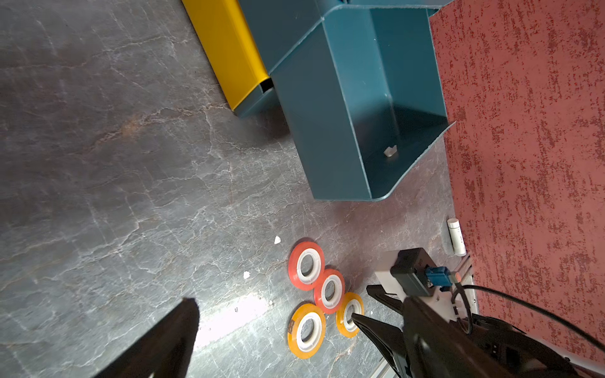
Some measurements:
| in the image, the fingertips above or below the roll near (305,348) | Above. |
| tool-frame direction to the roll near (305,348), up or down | Down. |
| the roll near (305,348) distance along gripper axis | 8 centimeters. |
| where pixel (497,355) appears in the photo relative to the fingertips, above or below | Below. |
